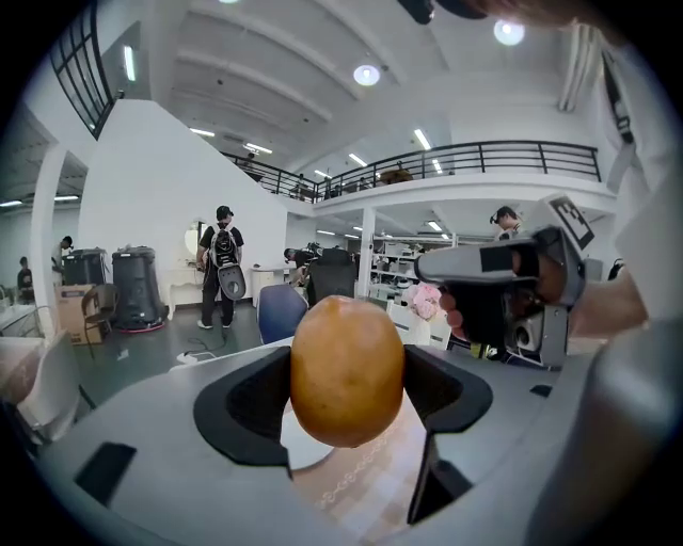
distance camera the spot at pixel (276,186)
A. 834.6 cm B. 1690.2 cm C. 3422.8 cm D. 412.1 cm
D
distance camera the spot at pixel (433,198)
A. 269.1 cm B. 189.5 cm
A
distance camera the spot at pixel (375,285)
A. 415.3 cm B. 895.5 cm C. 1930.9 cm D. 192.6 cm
A
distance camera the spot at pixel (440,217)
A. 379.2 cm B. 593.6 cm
A
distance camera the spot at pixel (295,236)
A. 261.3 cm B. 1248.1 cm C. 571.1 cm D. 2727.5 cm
C
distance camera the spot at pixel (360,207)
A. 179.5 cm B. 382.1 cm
B
